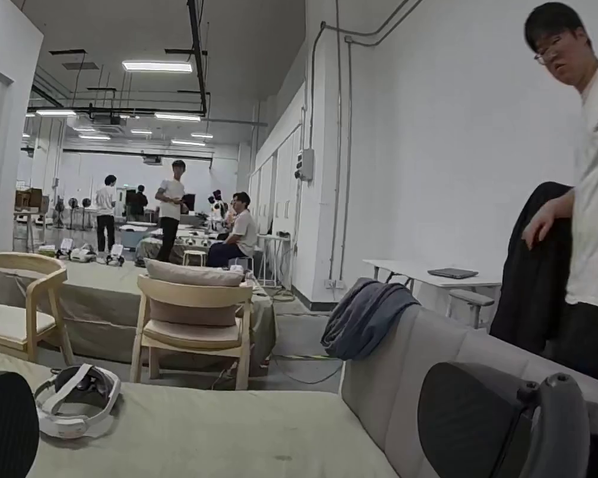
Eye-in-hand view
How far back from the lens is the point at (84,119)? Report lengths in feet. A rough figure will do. Around 21 feet
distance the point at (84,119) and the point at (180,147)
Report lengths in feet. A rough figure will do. Around 8 feet
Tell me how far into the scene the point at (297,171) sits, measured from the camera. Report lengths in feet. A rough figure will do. Around 14 feet
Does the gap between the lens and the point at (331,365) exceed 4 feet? Yes
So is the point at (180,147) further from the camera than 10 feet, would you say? Yes
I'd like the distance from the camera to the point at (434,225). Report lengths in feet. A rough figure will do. Around 9 feet
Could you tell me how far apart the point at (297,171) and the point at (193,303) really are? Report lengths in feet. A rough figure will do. Around 10 feet
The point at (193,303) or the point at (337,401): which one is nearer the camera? The point at (337,401)
